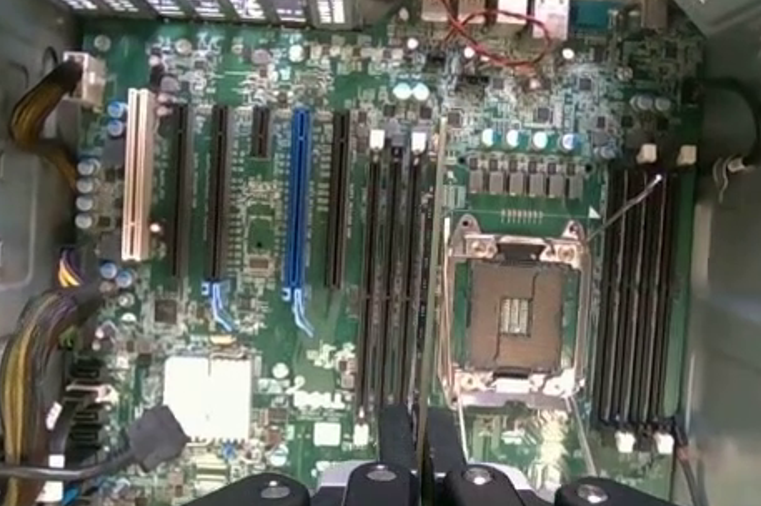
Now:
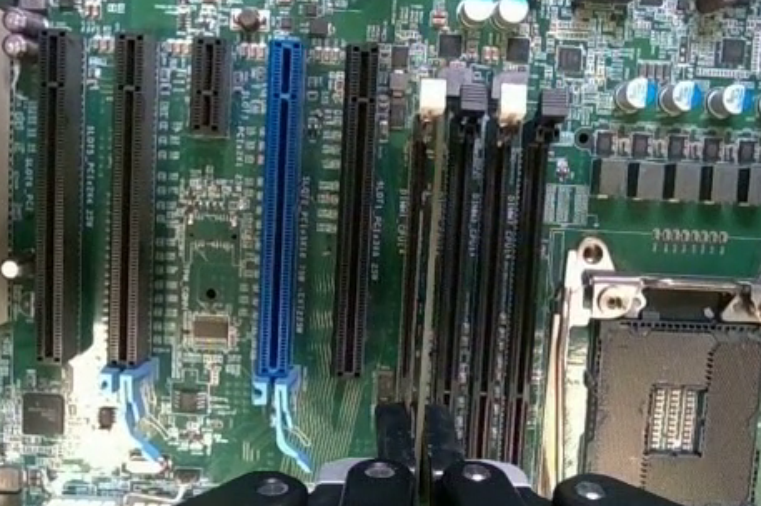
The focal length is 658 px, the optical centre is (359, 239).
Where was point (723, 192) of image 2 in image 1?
[537, 190]
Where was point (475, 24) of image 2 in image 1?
[402, 100]
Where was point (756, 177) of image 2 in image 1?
[553, 182]
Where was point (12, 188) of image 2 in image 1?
[153, 186]
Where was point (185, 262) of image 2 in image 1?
[245, 226]
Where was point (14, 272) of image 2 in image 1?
[157, 229]
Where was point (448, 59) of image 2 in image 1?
[388, 117]
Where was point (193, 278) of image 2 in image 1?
[250, 236]
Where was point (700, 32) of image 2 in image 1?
[524, 103]
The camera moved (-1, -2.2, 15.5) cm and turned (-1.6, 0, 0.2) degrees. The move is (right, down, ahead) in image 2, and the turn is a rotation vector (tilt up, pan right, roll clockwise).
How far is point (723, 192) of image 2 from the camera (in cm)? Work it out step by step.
Same point in image 1: (537, 190)
Lens distortion: small
Corrected for the turn = (537, 190) rotated by (1.6, 0, -0.2) degrees = (537, 171)
Parallax in x = 537 − 723 = -186 px
Pixels from centre = 537 − 359 = 178 px
Depth = (focal length × move right − pixels from centre × move ahead) / parallax = (658 × (-1) − 178 × 15.5) / (-186) = (-658 − 2759) / (-186) = -3417 / (-186) = 18.4 cm
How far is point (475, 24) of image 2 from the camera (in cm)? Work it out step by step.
Same point in image 1: (402, 100)
Lens distortion: small
Corrected for the turn = (402, 100) rotated by (1.6, 0, -0.2) degrees = (402, 81)
Parallax in x = 402 − 475 = -73 px
Pixels from centre = 402 − 359 = 43 px
Depth = (focal length × move right − pixels from centre × move ahead) / parallax = (658 × (-1) − 43 × 15.5) / (-73) = (-658 − 666.5) / (-73) = -1324.5 / (-73) = 18.1 cm
